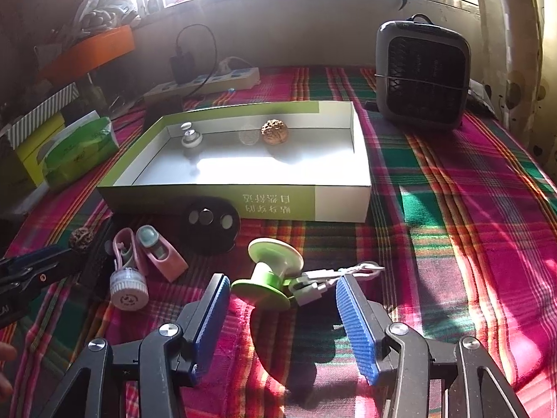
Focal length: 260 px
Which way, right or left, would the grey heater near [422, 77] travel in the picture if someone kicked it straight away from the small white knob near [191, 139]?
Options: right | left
right
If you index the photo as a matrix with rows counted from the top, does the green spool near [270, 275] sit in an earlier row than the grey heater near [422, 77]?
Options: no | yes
no
